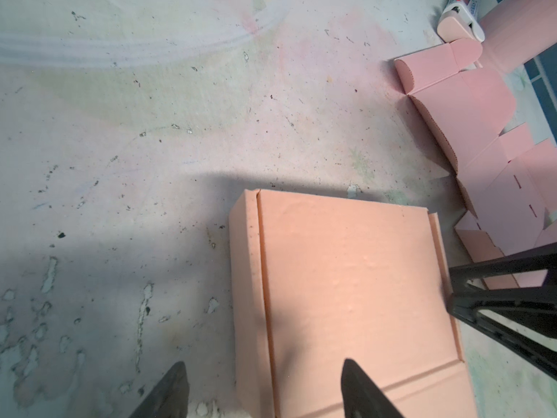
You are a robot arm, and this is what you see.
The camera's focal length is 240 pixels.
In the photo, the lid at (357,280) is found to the right of the gripper.
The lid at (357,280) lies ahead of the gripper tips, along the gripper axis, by 0.05 meters.
